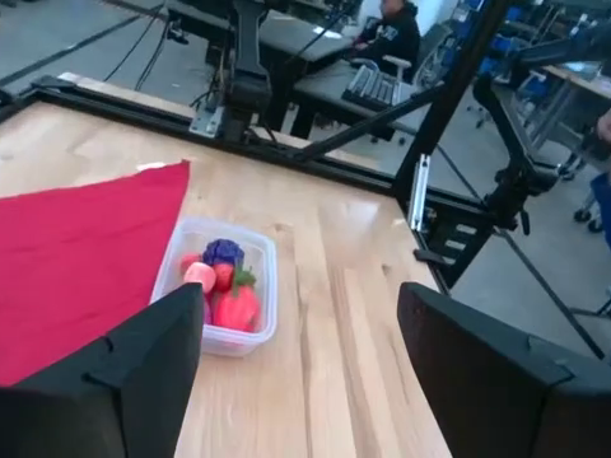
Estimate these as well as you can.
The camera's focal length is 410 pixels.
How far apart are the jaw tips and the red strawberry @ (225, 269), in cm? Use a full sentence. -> Measured from the fingertips, the red strawberry @ (225, 269) is 33.9 cm away.
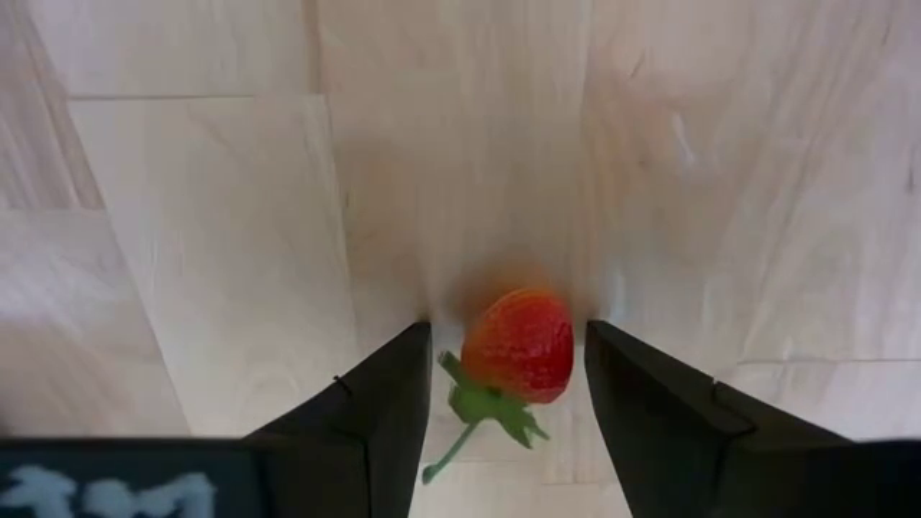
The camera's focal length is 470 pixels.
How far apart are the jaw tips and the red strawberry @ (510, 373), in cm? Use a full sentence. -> Measured from the fingertips, the red strawberry @ (510, 373) is 1.6 cm away.
